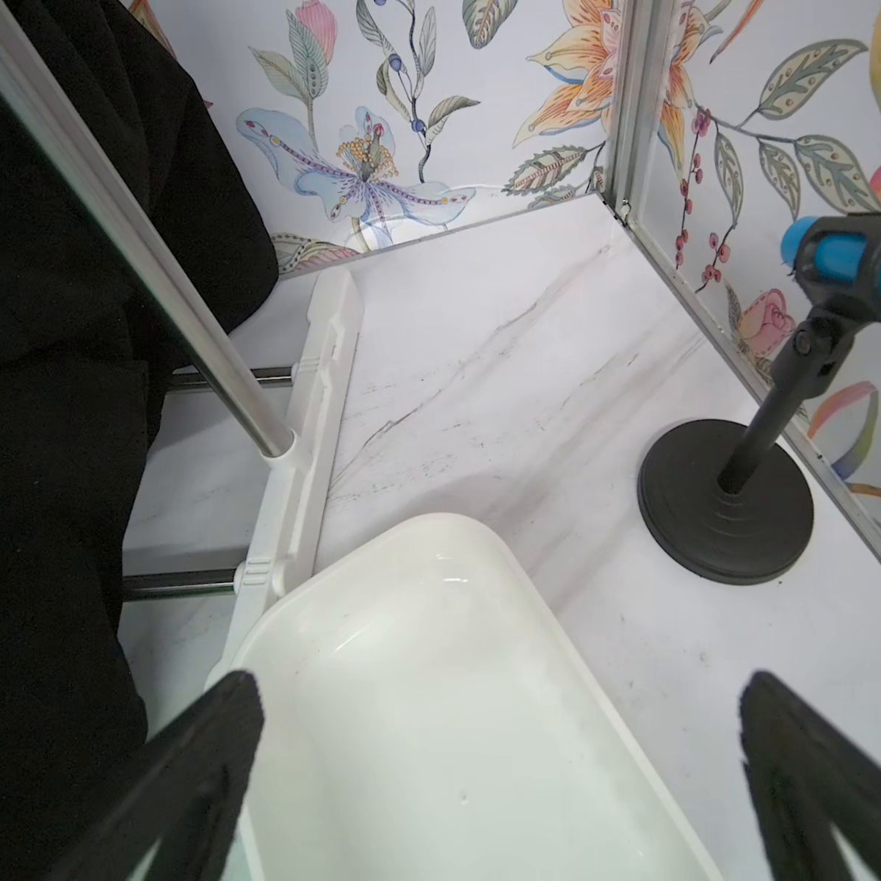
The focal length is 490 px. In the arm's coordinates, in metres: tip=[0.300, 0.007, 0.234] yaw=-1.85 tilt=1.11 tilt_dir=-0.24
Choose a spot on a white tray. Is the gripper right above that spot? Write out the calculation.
White tray: at (451, 757)
Going straight down, the gripper lands at: (530, 780)
Error right in the picture: about -0.045 m
Error up in the picture: about 0.010 m
Picture right, in the arm's axes = (cos(yaw), sin(yaw)) = (cos(-1.85), sin(-1.85)) = (-0.276, -0.961)
Picture up, in the arm's axes = (-sin(yaw), cos(yaw)) = (0.961, -0.276)
Move = error right * picture right + error up * picture up = -0.045 * (-0.276, -0.961) + 0.010 * (0.961, -0.276) = (0.022, 0.040) m
Goal = tip + move = (0.300, 0.007) + (0.022, 0.040) = (0.322, 0.047) m
Length of the move = sqrt(0.022^2 + 0.040^2) = 0.046 m
Lined up (within 0.02 m)? 0.046 >= 0.02, so no
